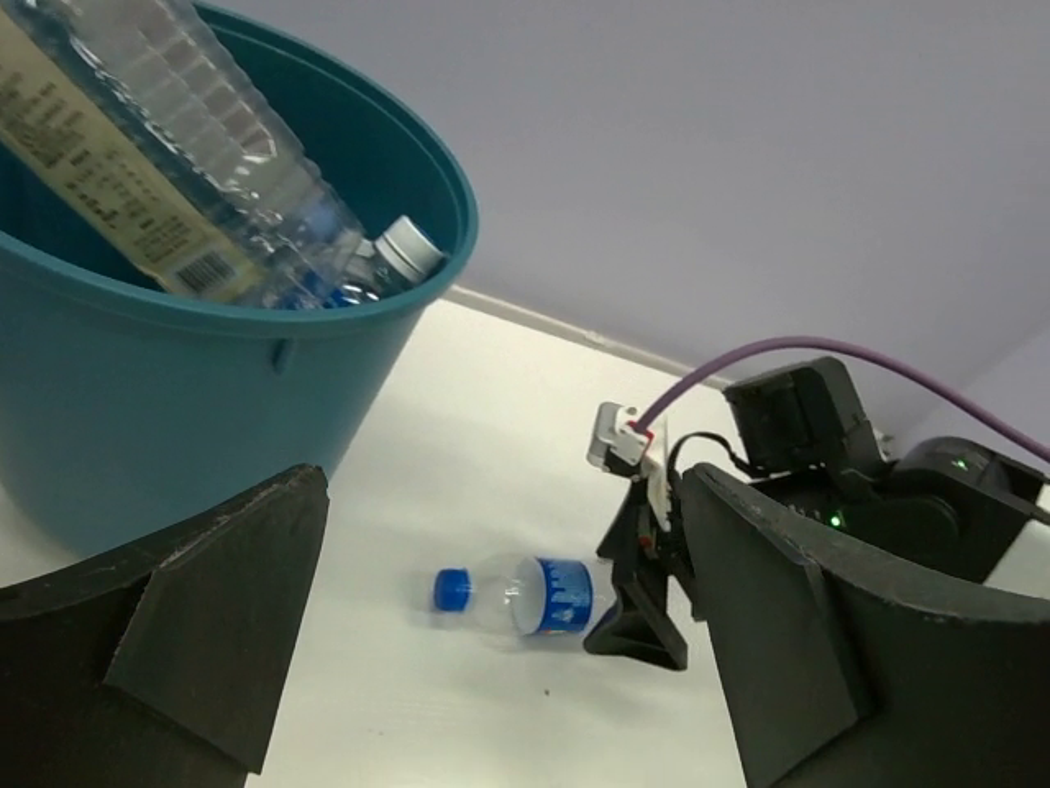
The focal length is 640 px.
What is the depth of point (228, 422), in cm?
27.6
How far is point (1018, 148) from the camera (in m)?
0.658
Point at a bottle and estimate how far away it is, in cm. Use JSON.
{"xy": [512, 595], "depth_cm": 47.9}
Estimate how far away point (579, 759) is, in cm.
45.4
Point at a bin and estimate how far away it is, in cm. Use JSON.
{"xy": [151, 403], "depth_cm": 25.0}
